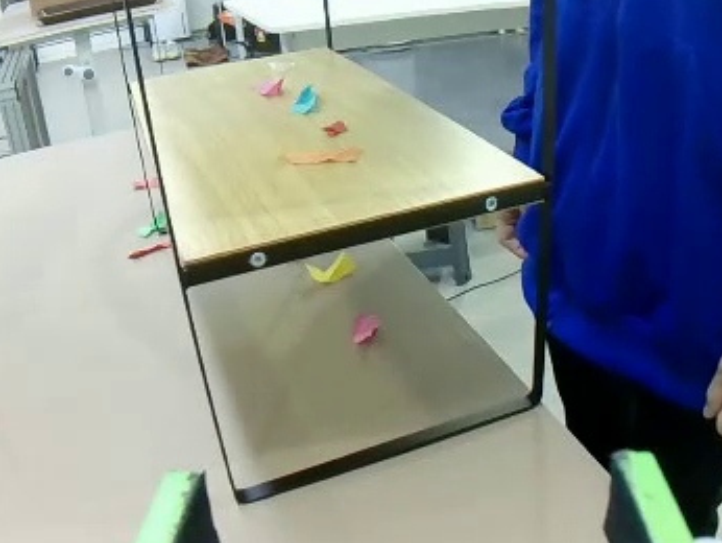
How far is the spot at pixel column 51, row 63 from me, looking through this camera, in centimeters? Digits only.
265.5
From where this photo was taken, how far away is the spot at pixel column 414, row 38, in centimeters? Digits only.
188.7
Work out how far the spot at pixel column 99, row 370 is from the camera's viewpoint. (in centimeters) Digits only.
56.0
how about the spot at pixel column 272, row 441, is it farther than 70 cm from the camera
No.
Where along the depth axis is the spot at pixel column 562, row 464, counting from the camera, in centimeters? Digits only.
44.0
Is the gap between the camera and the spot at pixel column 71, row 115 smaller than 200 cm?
No.
